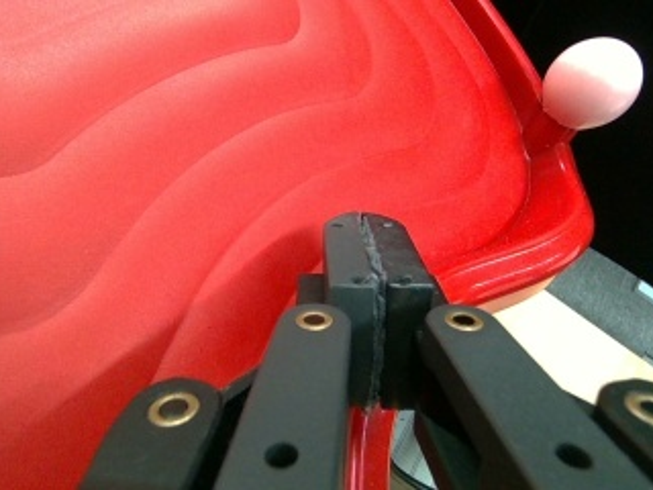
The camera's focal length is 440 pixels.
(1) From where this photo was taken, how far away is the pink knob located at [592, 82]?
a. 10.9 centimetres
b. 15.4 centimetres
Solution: b
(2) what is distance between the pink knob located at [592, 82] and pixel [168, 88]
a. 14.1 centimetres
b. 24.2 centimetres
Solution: a
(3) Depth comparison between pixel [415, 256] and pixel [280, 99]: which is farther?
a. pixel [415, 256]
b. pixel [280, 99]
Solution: b
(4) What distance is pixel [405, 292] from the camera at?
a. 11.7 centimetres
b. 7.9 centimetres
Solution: b
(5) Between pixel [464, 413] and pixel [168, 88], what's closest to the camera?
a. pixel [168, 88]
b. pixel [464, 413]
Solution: b
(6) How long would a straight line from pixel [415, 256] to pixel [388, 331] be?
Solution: 1.7 centimetres
